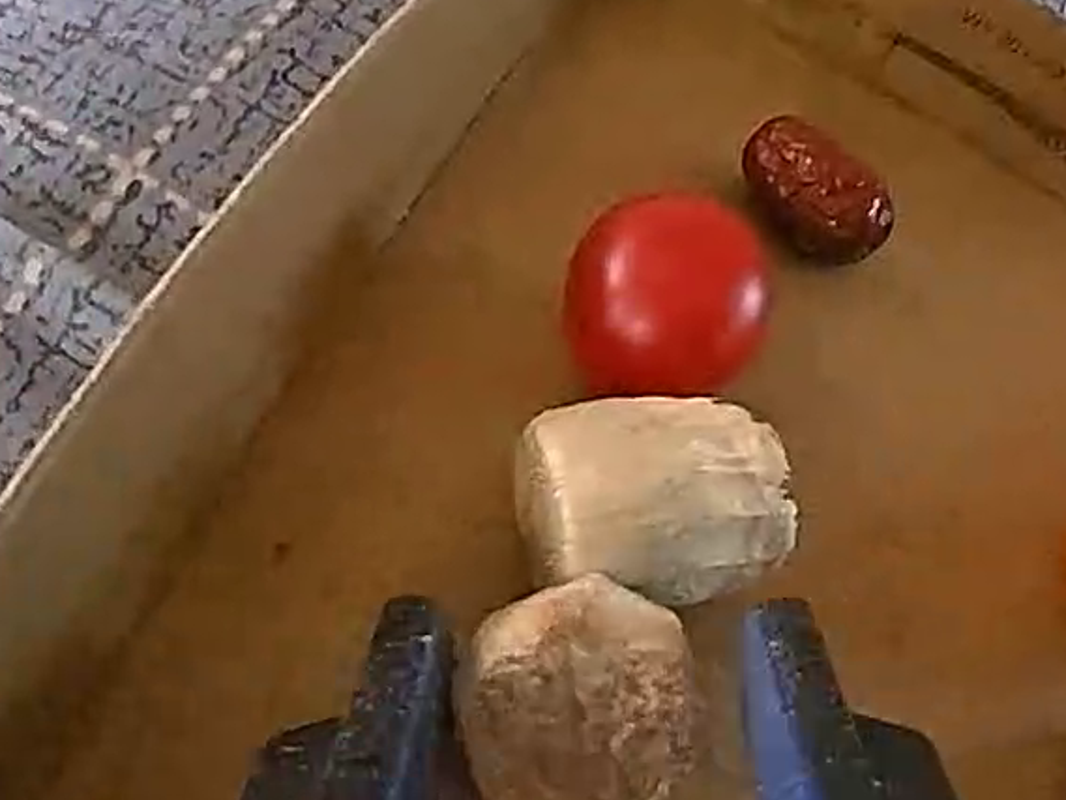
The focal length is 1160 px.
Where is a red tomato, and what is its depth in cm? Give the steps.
Position in the image: (662, 281)
Edges: (564, 294), (767, 294)
Apparent size = 767 - 564 = 203 px
Actual size ≈ 2.8 cm
Distance = focal length * actual size / apparent size = 1160 * 2.8 / 203 = 16.0 cm
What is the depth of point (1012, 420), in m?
0.200
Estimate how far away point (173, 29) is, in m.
0.179
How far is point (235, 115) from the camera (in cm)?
17.3
